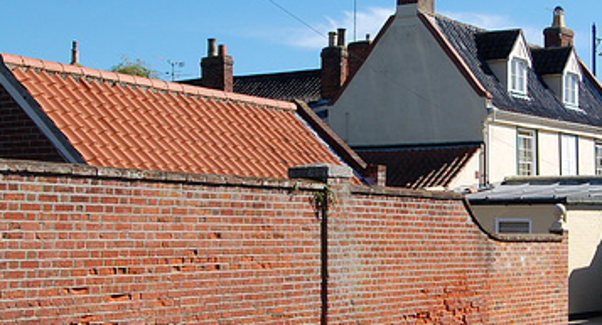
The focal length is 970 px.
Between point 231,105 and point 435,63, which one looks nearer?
point 231,105

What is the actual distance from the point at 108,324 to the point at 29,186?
1.63 metres

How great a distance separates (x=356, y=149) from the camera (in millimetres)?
32458

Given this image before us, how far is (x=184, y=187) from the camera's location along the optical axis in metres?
10.7

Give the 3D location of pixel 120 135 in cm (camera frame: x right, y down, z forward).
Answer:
(-271, -40, 1498)

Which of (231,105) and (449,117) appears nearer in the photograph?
(231,105)

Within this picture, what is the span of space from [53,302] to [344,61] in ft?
97.0

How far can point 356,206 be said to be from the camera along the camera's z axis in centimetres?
1281

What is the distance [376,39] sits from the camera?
3191cm

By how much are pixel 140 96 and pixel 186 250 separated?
22.0 ft

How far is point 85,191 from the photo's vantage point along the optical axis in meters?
9.75

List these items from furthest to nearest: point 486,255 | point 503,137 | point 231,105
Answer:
point 503,137 > point 231,105 > point 486,255

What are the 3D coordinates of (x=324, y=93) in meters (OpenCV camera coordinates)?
(0.94, -2.71, 38.19)

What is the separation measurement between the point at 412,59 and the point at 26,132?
61.1ft

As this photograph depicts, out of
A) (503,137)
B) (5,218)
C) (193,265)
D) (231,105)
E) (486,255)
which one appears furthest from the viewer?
(503,137)

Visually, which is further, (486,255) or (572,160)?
(572,160)

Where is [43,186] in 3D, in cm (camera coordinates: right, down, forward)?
(-243, 23, 940)

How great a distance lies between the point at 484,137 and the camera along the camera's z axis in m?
29.5

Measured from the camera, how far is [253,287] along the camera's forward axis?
37.6ft

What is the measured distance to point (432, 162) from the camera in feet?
95.9

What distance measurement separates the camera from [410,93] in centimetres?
3142

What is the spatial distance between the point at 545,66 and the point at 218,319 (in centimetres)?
2612

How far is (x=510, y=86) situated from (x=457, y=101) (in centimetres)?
269
